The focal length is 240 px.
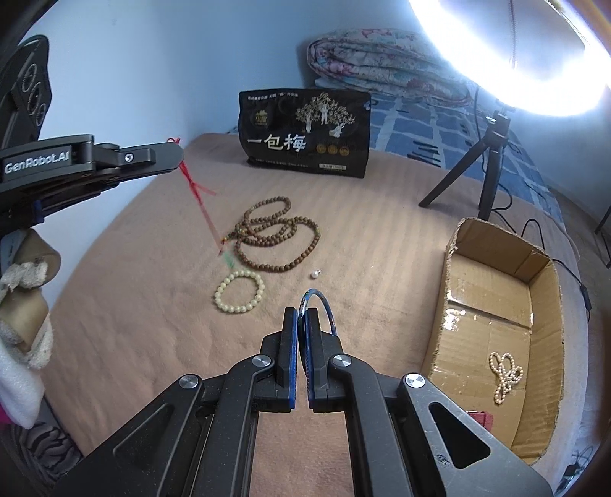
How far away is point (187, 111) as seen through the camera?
48.6 centimetres

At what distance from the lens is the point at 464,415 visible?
0.146 ft

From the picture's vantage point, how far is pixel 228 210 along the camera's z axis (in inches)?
14.38

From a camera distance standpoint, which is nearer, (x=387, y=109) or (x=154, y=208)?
(x=154, y=208)

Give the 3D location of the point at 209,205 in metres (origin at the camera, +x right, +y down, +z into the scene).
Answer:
(-0.156, -0.085, 0.380)

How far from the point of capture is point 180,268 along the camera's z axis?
302mm

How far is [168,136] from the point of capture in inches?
18.54

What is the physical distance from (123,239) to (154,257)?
118 millimetres

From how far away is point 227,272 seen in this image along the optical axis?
292 millimetres

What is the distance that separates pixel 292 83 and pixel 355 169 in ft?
2.459

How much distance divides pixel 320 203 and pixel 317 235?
68 millimetres

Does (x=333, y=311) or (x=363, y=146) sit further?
(x=363, y=146)

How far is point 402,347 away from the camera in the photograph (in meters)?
0.211

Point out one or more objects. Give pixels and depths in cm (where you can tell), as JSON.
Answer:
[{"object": "cardboard box", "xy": [549, 291]}, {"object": "cord", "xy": [198, 195]}, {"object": "black tripod", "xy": [489, 161], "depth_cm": 20.3}, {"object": "small pearl stud", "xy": [314, 274], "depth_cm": 27.3}, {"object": "pearl strand", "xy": [504, 375]}, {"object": "long brown bead necklace", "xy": [275, 236]}]

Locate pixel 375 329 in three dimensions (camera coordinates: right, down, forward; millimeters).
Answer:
(79, 78, 228)

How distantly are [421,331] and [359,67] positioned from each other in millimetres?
993

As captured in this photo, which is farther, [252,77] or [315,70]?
[315,70]

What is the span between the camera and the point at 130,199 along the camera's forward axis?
1.427 feet
